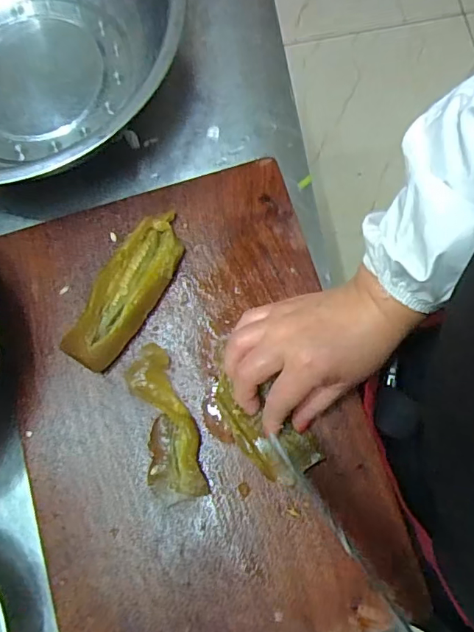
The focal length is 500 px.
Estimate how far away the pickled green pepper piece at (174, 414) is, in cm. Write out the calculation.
Edges: (149, 343), (183, 496)
True size ≈ 12.7 cm
Size in pixels = sqrt((183 - 149)^2 + (496 - 343)^2) = 157 px
Depth = focal length * true size / size in pixels = 500 * 12.7 / 157 = 40.4 cm
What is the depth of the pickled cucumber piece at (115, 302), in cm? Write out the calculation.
Edges: (175, 214), (77, 361)
True size ≈ 15.0 cm
Size in pixels = sqrt((175 - 77)^2 + (361 - 214)^2) = 177 px
Depth = focal length * true size / size in pixels = 500 * 15.0 / 177 = 42.4 cm
